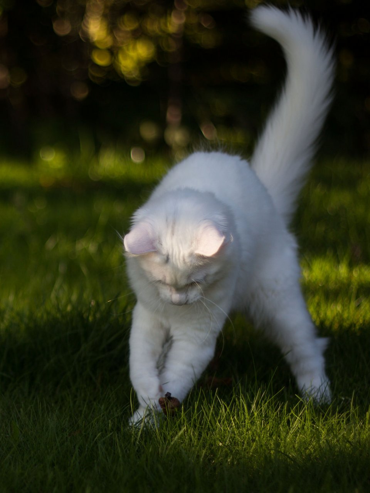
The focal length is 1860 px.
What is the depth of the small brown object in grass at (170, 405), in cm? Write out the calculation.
Opposite edges: (160, 397), (172, 413)
Actual span ≈ 2.5 cm
Span in the image = √((172 - 160)² + (413 - 397)²) = 20 px
Depth = focal length · actual span / span in the image = 1860 · 2.5 / 20 = 232.5 cm
